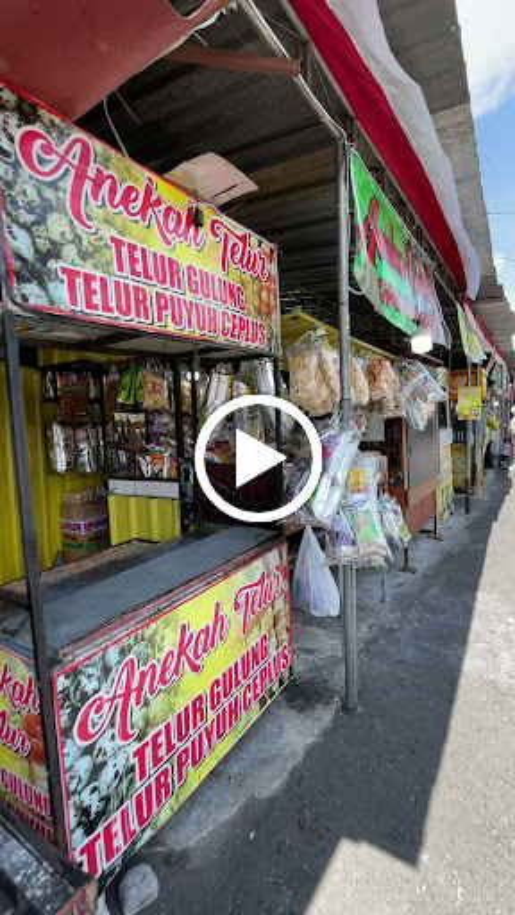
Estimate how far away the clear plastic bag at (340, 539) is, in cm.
307.2
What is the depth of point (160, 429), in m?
3.963
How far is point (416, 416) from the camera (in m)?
5.070
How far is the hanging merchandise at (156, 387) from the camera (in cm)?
371.9
